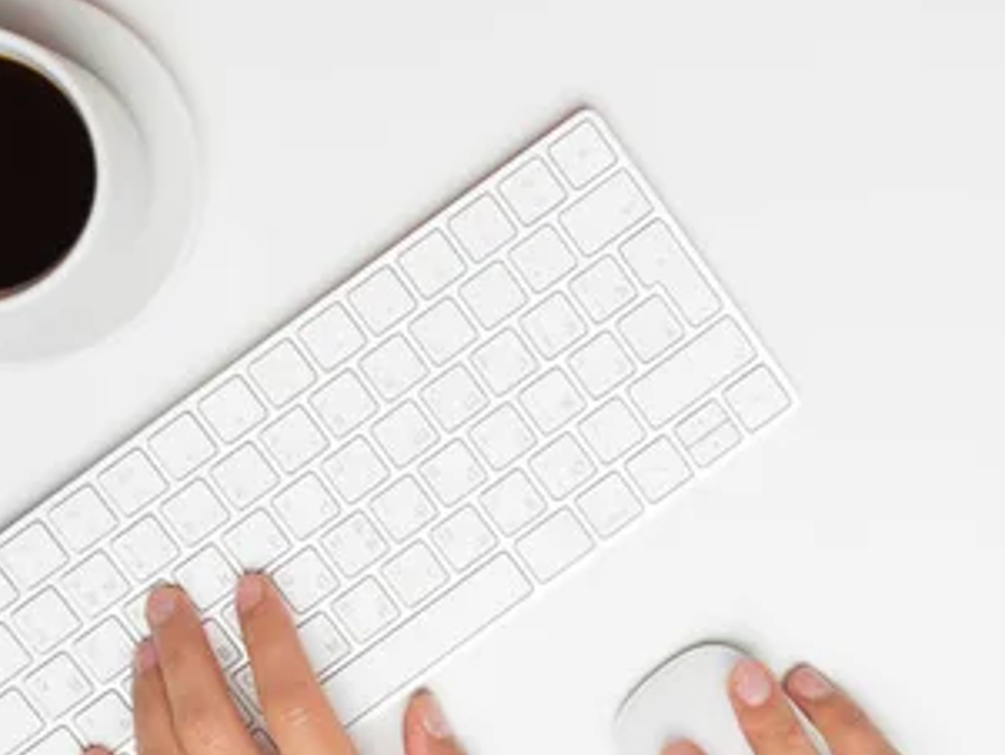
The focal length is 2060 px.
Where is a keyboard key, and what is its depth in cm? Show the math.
Location: (429, 636)
Edges: (335, 706), (519, 569)
Apparent size = sqrt((519 - 335)^2 + (706 - 569)^2) = 229 px
True size ≈ 7.2 cm
Depth = focal length * true size / apparent size = 2060 * 7.2 / 229 = 64.8 cm
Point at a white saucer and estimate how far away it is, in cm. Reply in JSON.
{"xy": [145, 111], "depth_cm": 62.0}
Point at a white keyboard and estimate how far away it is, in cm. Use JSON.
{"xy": [355, 479], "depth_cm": 64.5}
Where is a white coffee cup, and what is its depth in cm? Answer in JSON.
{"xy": [5, 312], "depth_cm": 58.3}
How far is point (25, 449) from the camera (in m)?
0.651
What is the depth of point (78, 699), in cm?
65.1
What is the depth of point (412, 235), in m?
0.642
